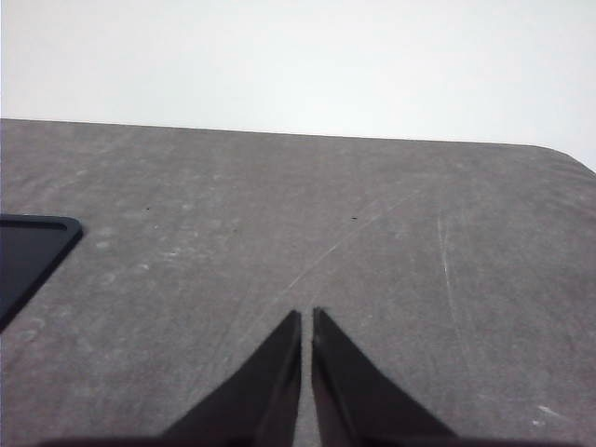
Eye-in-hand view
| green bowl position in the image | Not in the image |
| more distant of the tray / the point at (177, 179) | The point at (177, 179) |
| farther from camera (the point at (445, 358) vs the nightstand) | Not in view |
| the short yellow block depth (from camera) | Not found |
| the point at (300, 252) / the point at (318, 271) distance | 3.3 cm |
| the point at (242, 128) camera depth | 71.7 cm |
